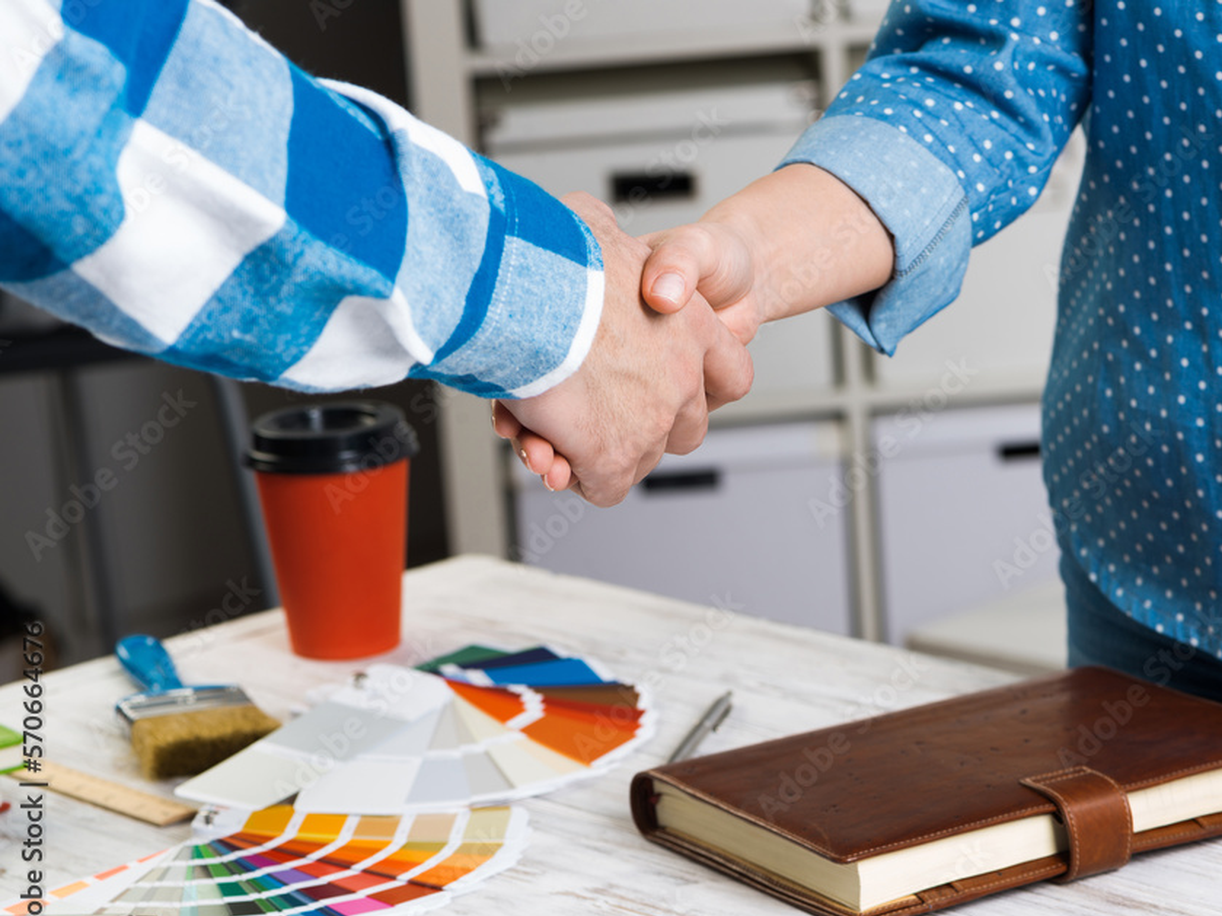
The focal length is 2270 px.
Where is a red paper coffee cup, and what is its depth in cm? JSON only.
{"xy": [335, 522], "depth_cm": 118.5}
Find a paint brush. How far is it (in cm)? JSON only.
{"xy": [182, 714], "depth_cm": 106.3}
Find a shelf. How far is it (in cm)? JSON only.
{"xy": [664, 48], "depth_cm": 207.3}
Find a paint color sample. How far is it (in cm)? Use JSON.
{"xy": [440, 737], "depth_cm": 104.5}
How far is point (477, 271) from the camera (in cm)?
92.1
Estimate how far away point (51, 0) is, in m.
0.803
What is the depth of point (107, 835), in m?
0.981
